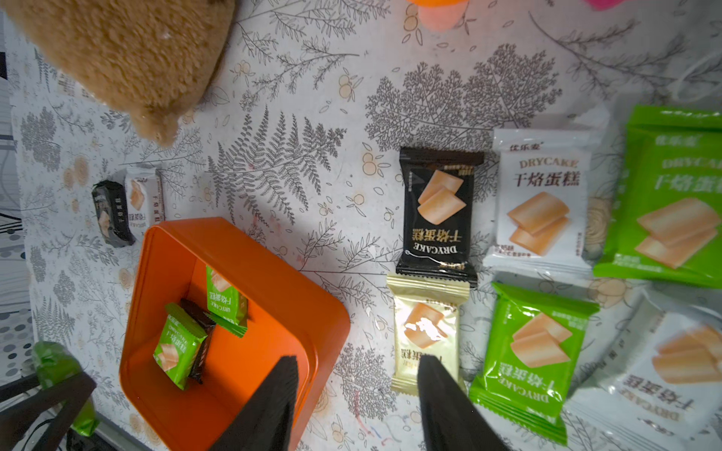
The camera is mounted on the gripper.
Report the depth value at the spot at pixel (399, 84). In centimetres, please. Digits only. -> 18.1
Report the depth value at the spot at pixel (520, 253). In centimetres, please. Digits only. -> 14.9
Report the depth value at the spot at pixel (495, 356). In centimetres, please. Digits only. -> 16.0
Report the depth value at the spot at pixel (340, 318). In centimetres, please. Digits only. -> 20.3
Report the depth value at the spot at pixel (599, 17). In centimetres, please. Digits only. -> 13.8
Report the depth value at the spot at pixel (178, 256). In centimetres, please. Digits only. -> 25.0
